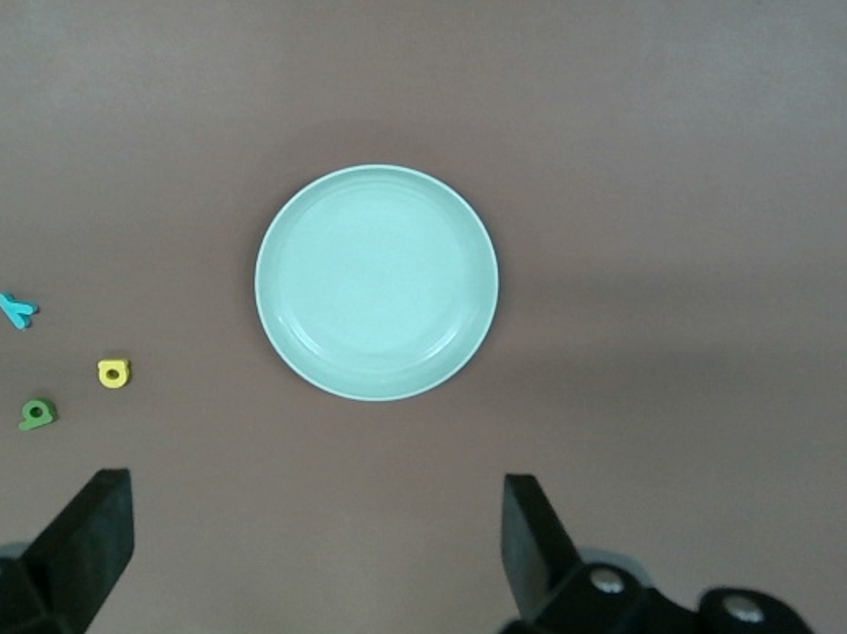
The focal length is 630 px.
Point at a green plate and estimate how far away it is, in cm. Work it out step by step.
Pixel: (376, 284)
Opposite edges: (255, 283), (498, 283)
Apparent size = 498 - 255 = 243 px
True size ~ 19.8 cm
Depth = focal length * true size / apparent size = 630 * 19.8 / 243 = 51.3 cm
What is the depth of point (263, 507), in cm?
58.2
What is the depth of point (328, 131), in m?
0.518
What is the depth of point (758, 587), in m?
0.589
